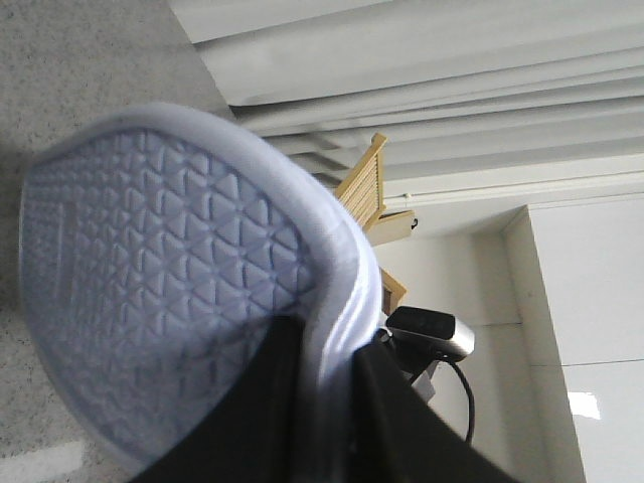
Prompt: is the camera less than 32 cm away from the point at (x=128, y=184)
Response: Yes.

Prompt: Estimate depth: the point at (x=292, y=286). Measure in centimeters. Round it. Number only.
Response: 11

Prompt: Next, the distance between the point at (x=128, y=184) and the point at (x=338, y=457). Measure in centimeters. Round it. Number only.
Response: 10

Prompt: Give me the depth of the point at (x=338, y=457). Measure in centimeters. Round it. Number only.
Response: 9

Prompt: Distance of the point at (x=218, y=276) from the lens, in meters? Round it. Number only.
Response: 0.12

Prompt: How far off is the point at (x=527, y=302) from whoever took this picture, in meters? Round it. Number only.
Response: 1.63

